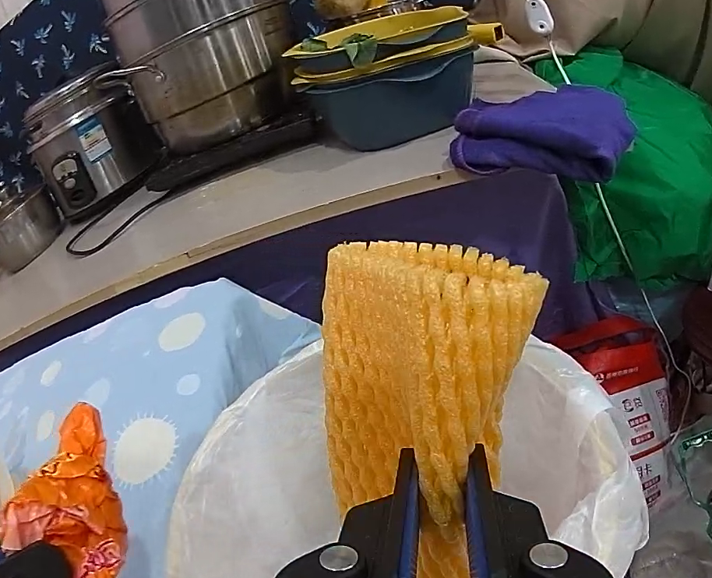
Give me the range from the camera to the point at (709, 51). Answer in m. Leave out the unit.
Answer:
0.695
How far does the point at (231, 123) sit from the point at (74, 494)? Answer in m. Leave out the unit.
Answer:
0.630
Where along the depth axis is the point at (231, 123), counting from the camera? Answer in m. Leave out the unit.
Answer:
0.672
distance from camera to the point at (74, 494)? Answer in m. Leave out the unit.
Answer:
0.131
What's the z-distance of the point at (548, 300) from the camera? Answer in m. Leave out the unit.
Answer:
0.682
How far is the point at (593, 142) from me, looking through this camera? Answer in m. Leave out the unit.
Answer:
0.399
Looking from the camera, how much further away is the point at (123, 135) than the point at (678, 331)? Answer in m. Leave out the unit.
Answer:
0.116
